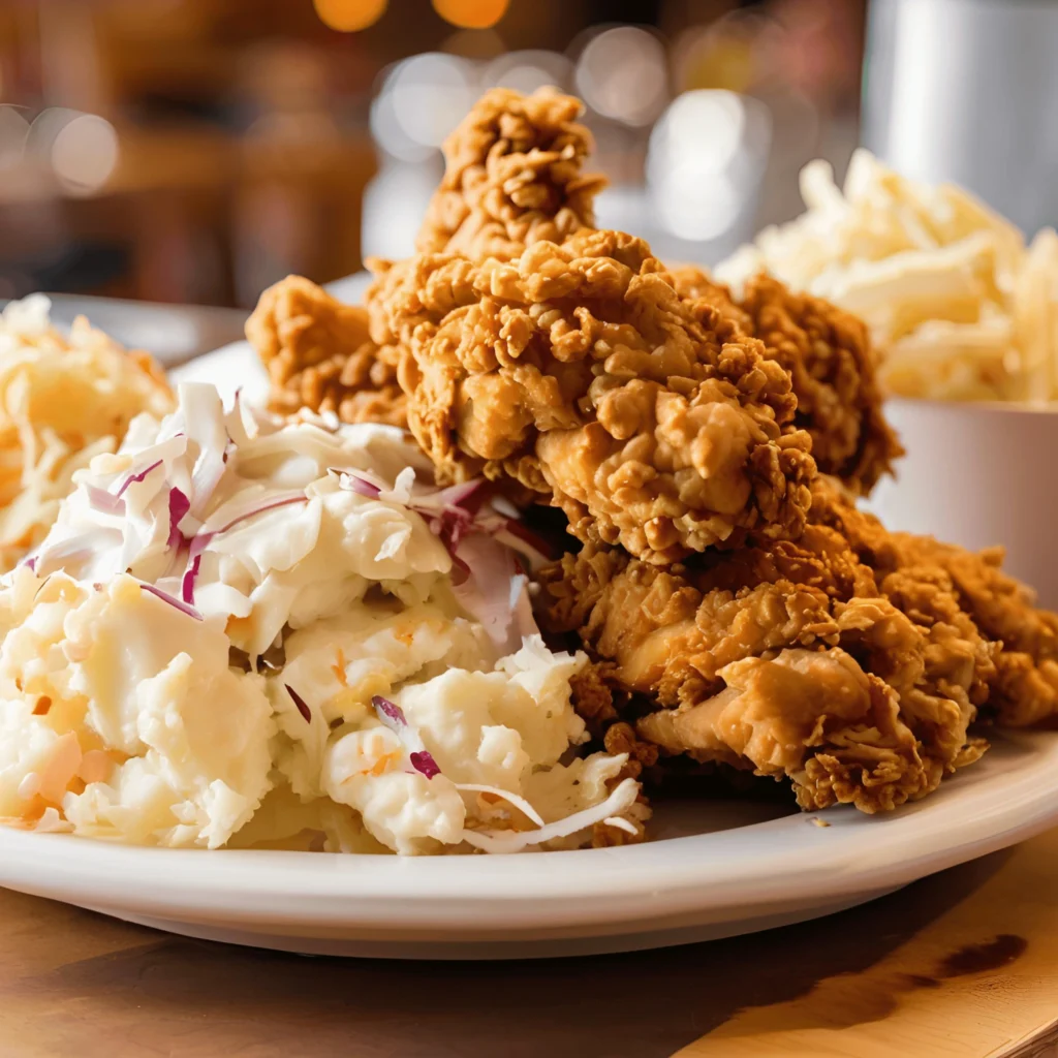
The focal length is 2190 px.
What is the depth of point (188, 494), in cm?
48.9
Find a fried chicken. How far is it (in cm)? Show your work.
Position in the image: (779, 664)
Edges: (543, 588), (982, 744)
Span in pixels = √((982 - 543)² + (744 - 588)²) = 466 px
Physical span ≈ 10.0 cm
Depth = focal length × physical span / span in pixels = 2190 × 10.0 / 466 = 47.0 cm
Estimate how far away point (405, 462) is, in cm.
52.2
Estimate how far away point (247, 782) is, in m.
0.449
